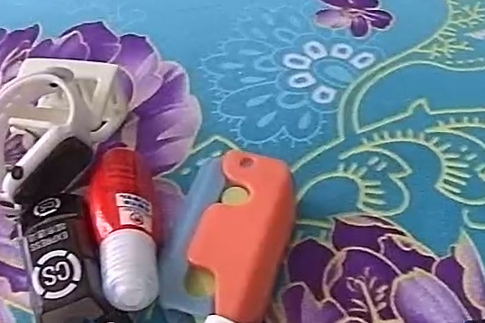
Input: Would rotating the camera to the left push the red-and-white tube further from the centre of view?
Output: no
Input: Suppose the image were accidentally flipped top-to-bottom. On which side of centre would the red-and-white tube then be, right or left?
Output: left
